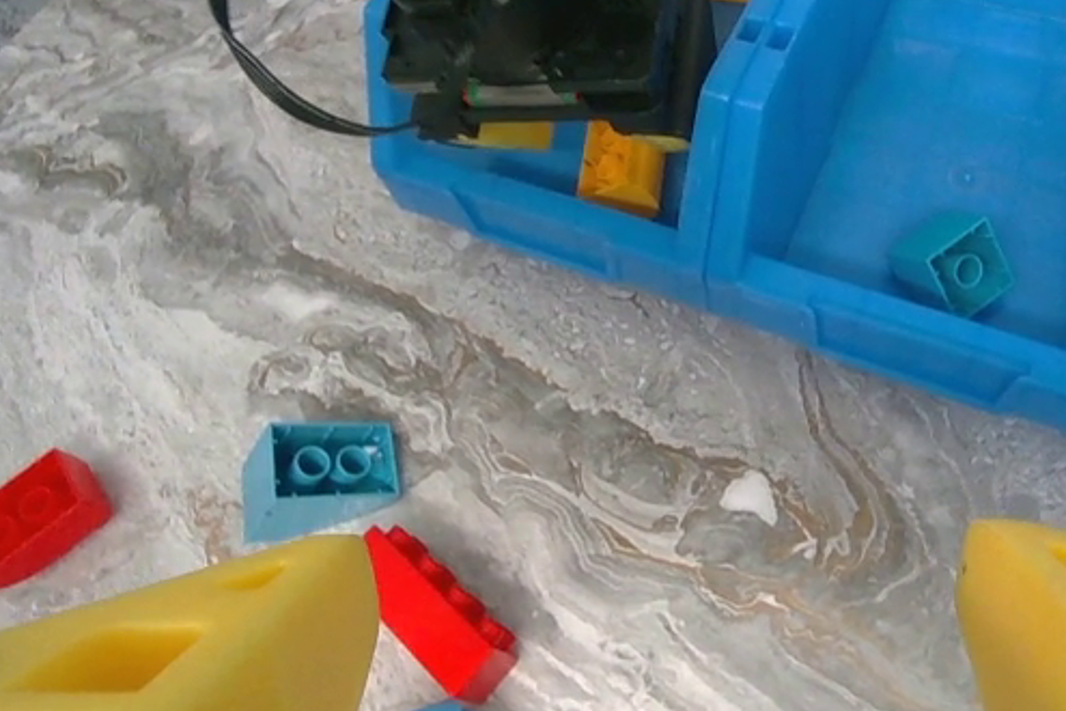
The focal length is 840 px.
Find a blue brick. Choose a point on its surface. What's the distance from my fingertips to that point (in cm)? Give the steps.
Where the fingertips would meet: pixel (665, 567), depth ≈ 9.3 cm
Blue brick: pixel (311, 475), depth ≈ 32.1 cm
Forward = object depth − fingertip depth = 32.1 − 9.3 = 22.8 cm
Right of the fingertips ≈ -13.3 cm
Down from the fingertips ≈ 5.1 cm
Distance = √(forward² + right² + down²) = √(22.8² + (-13.3)² + 5.1²) = 26.9 cm
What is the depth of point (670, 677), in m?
0.287
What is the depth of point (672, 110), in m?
0.286
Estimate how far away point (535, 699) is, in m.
0.288
